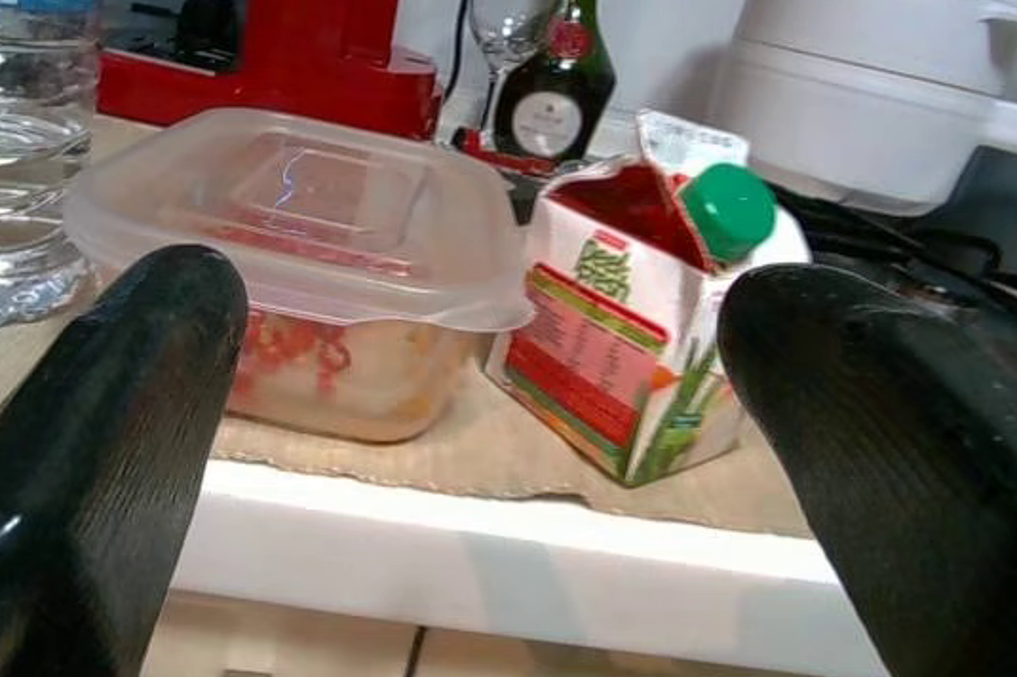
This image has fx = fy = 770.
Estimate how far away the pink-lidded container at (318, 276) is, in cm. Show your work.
Real span: about 12.2 cm
Edge pixels: (66, 224), (527, 320)
Span in pixels = sqrt((527 - 66)^2 + (320 - 224)^2) = 471 px
Depth = focal length * real span / span in pixels = 770 * 12.2 / 471 = 19.9 cm
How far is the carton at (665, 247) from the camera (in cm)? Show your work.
Real span: about 11.3 cm
Edge pixels: (586, 455), (711, 130)
Span in pixels = sqrt((711 - 586)^2 + (455 - 130)^2) = 348 px
Depth = focal length * real span / span in pixels = 770 * 11.3 / 348 = 25.0 cm
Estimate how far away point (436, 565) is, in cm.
21.1
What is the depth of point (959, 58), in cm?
50.8
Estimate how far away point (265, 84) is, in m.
0.51
